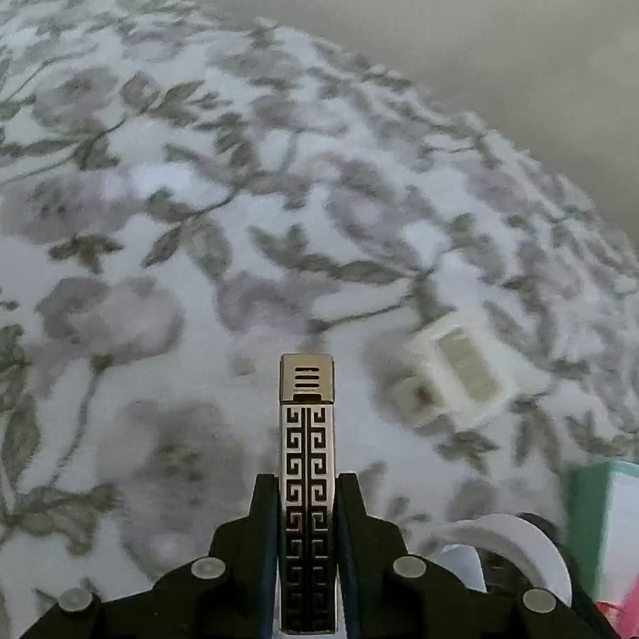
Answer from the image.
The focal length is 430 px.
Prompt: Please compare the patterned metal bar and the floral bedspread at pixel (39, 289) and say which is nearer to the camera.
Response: the patterned metal bar

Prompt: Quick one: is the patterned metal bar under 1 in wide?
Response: yep

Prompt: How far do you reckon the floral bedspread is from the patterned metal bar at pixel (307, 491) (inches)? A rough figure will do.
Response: about 6 in

